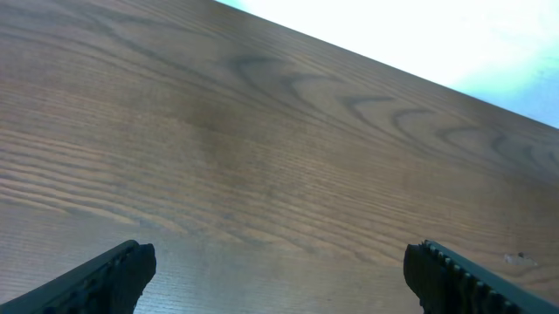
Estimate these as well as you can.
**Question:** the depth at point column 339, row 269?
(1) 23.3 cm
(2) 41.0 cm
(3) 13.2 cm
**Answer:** 2

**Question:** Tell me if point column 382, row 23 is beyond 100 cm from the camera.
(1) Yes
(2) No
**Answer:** 2

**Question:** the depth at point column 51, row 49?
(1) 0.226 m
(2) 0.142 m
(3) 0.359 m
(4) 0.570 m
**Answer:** 3

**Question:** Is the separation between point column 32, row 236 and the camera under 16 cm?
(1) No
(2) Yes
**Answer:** 1

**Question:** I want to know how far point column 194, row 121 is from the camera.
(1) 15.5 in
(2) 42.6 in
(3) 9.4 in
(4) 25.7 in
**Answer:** 1

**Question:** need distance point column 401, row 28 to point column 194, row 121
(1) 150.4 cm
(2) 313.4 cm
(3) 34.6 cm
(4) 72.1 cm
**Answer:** 3

